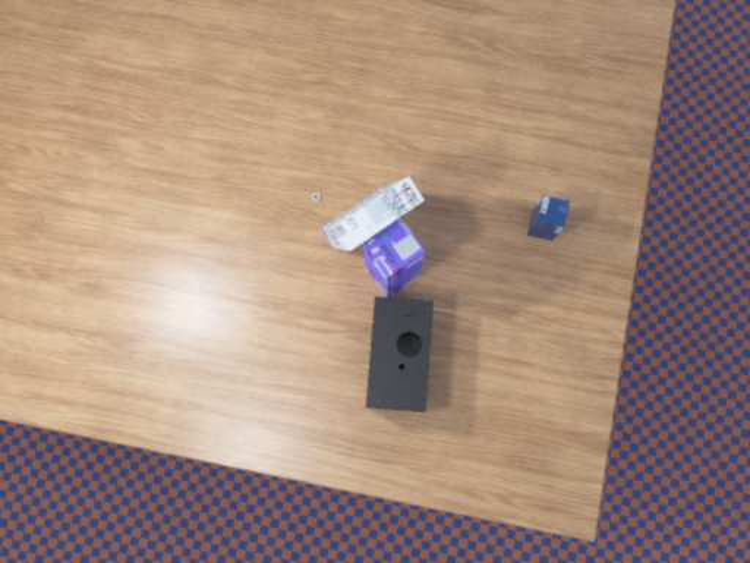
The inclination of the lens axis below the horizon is 80°.
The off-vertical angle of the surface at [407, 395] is 90°.
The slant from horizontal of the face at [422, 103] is 0°.
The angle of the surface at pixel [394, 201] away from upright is 75°.
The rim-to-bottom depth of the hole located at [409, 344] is 0.045 m.
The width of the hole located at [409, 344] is 0.030 m.
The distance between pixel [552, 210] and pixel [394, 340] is 0.245 m.
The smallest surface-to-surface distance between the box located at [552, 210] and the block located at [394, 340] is 0.156 m.
